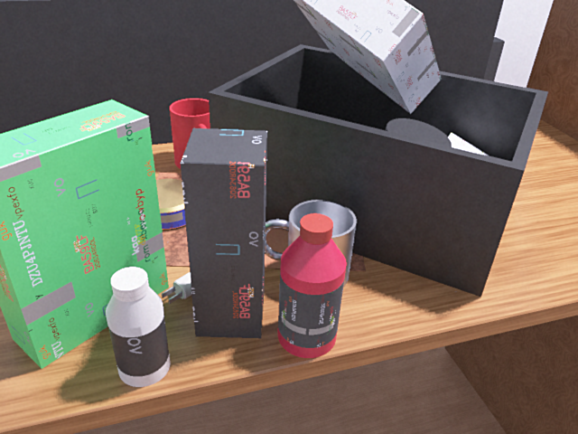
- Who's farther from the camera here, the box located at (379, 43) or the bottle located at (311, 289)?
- The box.
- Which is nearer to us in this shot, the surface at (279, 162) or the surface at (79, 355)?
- The surface at (79, 355).
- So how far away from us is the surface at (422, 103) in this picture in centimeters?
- About 77.8 cm.
